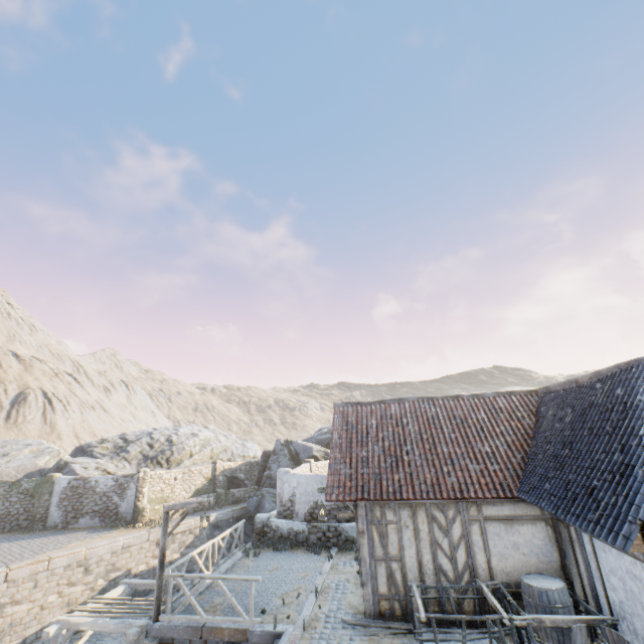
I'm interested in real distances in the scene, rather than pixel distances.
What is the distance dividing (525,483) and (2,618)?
2080 cm

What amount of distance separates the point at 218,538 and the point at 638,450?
13717 mm

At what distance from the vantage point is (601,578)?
22.7 ft

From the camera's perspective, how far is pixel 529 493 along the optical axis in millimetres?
8266

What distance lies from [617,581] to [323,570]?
9.07 meters

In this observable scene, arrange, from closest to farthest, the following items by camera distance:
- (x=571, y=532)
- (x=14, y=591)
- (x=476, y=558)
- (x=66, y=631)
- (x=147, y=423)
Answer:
1. (x=571, y=532)
2. (x=476, y=558)
3. (x=66, y=631)
4. (x=14, y=591)
5. (x=147, y=423)

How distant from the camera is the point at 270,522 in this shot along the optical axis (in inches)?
622

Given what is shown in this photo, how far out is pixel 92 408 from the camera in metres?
59.7

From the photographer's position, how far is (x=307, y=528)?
15.1 metres

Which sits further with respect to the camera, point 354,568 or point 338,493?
point 354,568

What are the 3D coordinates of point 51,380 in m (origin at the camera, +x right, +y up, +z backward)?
(-48.53, -10.57, -57.84)

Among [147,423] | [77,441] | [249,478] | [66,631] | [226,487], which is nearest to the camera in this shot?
[66,631]

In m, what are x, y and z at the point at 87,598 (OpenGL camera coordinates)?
(-11.36, -13.35, -15.56)

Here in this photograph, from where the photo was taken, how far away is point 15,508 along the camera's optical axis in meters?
21.1

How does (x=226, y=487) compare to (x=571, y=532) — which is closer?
(x=571, y=532)

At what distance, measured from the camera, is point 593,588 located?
7258mm

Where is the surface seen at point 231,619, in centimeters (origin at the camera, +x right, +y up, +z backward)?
(-246, -811, -878)

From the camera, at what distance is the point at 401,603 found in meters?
8.63

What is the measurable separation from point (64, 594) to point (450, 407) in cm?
1948

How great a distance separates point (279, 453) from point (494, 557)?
2093cm

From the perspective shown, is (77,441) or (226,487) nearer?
(226,487)

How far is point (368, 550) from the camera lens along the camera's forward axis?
915cm

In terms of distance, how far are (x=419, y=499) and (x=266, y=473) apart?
19.0 metres
